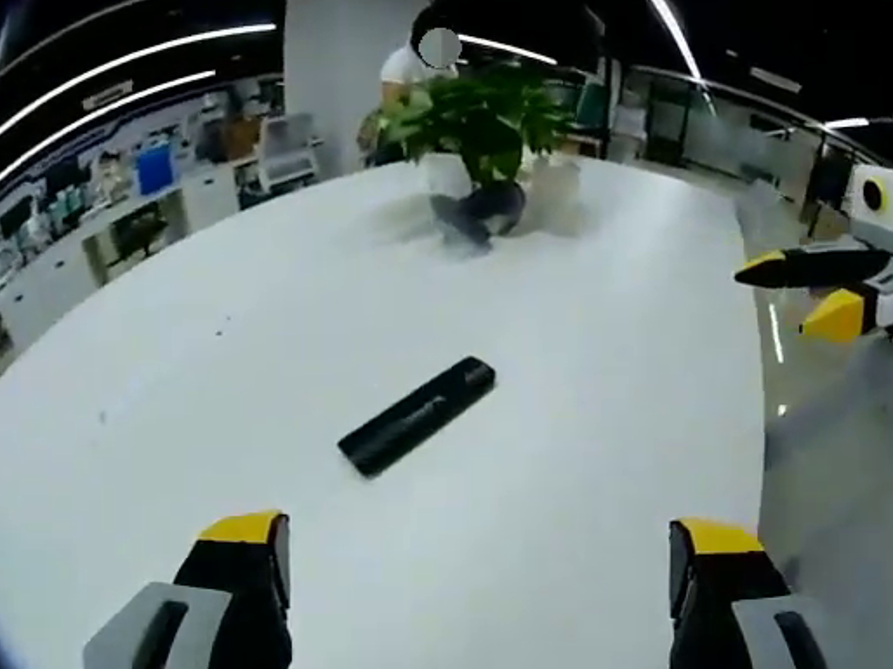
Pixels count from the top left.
Viewed upside down, would the black remote look higher in the photo than the potted plant?
a: yes b: no
a
Suppose a depth-based mist overlay is applied to the picture. Which of the potted plant or the black remote would be hidden less by the mist?
a: the potted plant b: the black remote
b
After mirroring the image top-to-bottom, which would appear higher, the potted plant or the black remote?
a: the black remote b: the potted plant
a
Compared with the potted plant, does the black remote need the focus ring turned more toward infinity?
a: yes b: no
b
